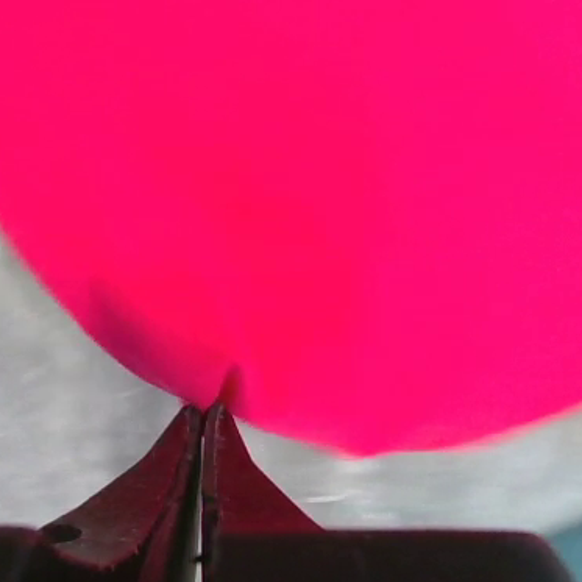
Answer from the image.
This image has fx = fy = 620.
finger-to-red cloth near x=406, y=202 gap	9 centimeters
